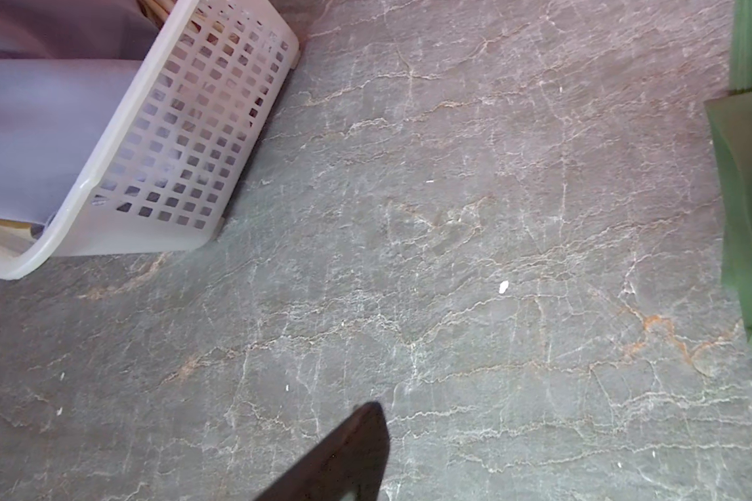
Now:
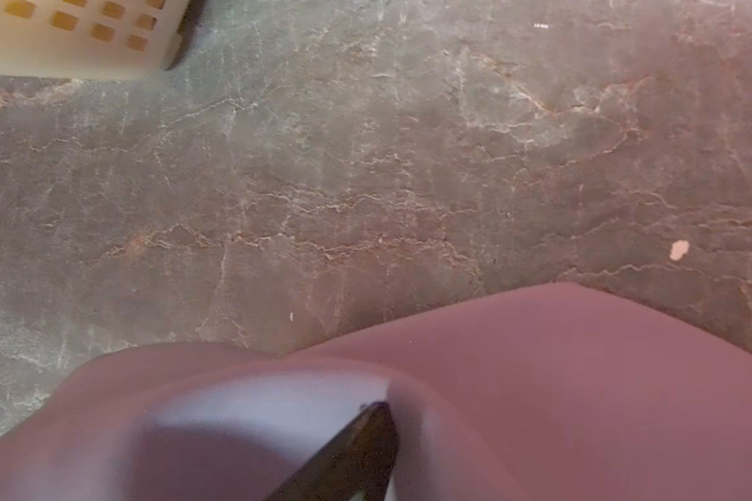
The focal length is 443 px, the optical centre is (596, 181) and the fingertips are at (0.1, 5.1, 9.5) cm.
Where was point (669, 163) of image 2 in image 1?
[496, 240]
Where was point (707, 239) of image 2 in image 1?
[516, 277]
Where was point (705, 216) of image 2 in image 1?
[515, 265]
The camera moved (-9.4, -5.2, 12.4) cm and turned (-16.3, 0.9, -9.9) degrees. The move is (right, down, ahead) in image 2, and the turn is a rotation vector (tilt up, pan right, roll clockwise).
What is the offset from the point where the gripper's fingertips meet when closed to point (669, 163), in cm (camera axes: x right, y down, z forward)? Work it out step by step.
Match in image 1: (496, 240)
Lens distortion: small
Corrected for the turn = (496, 240) rotated by (16.3, -0.9, 9.9) degrees = (490, 95)
Parallax in x = 490 - 669 = -179 px
Pixels from centre = 490 - 596 = -106 px
Depth = (focal length * move right - pixels from centre * move ahead) / parallax = (443 * (-9.4) - (-106) * 12.4) / (-179) = (-4164.2 - (-1314.4)) / (-179) = -2849.8 / (-179) = 15.9 cm
Right of the camera = (x - centre x) * depth / focal length = (669 - 596) * 15.9 / 443 = 2.6 cm
Down from the camera = (y - centre y) * depth / focal length = (163 - 181) * 15.9 / 443 = -0.6 cm
From the fingertips = (right, down, depth) - fingertips = (2.6, -0.6, 15.9) - (0.1, 5.1, 9.5) = (2.5, -5.7, 6.4) cm
Would the fingertips close on that exact spot? no
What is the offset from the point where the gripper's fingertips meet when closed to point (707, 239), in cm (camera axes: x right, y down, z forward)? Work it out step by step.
Match in image 1: (516, 277)
Lens distortion: small
Corrected for the turn = (516, 277) rotated by (16.3, -0.9, 9.9) degrees = (506, 135)
Parallax in x = 506 - 707 = -201 px
Pixels from centre = 506 - 596 = -90 px
Depth = (focal length * move right - pixels from centre * move ahead) / parallax = (443 * (-9.4) - (-90) * 12.4) / (-201) = (-4164.2 - (-1116)) / (-201) = -3048.2 / (-201) = 15.2 cm
Right of the camera: about 3.8 cm
Down from the camera: about 1.8 cm
From the fingertips = (right, down, depth) - fingertips = (3.8, 1.8, 15.2) - (0.1, 5.1, 9.5) = (3.7, -3.3, 5.7) cm
Would the fingertips close on that exact spot? no
